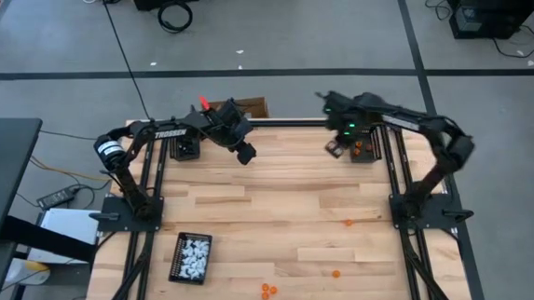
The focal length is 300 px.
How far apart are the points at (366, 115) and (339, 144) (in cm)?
17.6
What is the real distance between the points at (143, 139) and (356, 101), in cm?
55.2
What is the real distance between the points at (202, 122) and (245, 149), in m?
0.166
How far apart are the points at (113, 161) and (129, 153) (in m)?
0.040
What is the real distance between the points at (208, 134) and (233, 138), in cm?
11.2
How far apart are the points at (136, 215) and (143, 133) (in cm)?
33.6
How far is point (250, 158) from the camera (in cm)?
93.9
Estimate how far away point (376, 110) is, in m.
0.758
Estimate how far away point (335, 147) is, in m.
0.935
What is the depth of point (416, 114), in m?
0.717
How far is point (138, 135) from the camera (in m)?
0.704
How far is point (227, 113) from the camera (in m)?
0.882
